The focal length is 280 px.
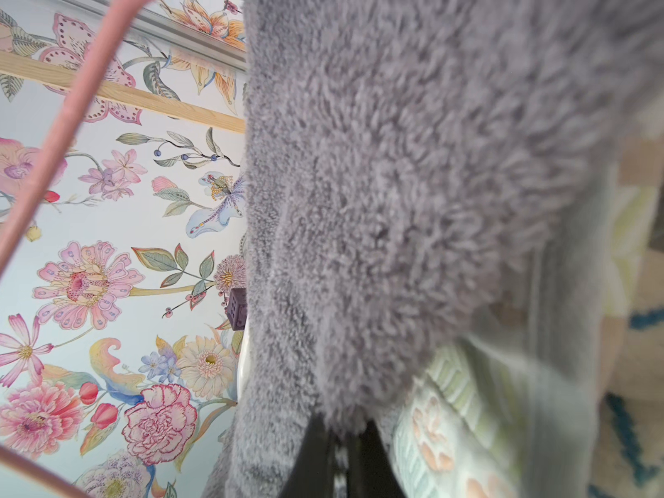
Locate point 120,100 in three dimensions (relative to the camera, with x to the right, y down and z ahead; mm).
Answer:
(-300, -196, 396)

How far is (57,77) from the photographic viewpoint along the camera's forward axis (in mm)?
357

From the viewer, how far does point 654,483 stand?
0.076m

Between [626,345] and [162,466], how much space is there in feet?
2.633

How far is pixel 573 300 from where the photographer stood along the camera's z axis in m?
0.061

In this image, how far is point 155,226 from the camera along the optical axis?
57.4 cm

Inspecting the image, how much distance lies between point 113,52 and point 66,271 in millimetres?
595

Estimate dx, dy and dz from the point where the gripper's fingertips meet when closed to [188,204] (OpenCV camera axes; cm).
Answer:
(-30.9, -13.7, 50.5)

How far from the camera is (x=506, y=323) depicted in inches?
2.87

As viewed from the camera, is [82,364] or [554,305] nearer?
[554,305]

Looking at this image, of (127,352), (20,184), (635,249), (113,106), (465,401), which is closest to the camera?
(635,249)

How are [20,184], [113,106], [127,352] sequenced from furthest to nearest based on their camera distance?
[127,352] → [113,106] → [20,184]

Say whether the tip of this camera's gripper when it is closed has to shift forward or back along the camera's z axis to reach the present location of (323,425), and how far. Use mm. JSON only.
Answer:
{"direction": "back", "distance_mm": 23}

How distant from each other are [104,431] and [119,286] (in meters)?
0.259

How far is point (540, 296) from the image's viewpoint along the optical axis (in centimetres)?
6.5

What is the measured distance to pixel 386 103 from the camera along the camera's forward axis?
0.057m

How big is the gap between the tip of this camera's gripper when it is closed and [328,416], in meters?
0.021

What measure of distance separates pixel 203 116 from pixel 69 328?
426mm

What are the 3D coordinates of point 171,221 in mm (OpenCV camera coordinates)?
(-333, -54, 589)

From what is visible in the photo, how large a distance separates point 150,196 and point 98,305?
8.35 inches

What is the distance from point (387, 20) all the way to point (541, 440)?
9.5cm

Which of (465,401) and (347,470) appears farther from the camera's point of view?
(465,401)

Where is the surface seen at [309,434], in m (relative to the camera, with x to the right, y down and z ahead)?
(-0.005, 0.043, 0.071)

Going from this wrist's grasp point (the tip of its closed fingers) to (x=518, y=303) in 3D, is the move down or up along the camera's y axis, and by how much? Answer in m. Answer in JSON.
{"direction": "up", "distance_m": 0.035}

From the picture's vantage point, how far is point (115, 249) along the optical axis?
0.543m

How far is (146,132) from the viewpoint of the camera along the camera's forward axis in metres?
0.547
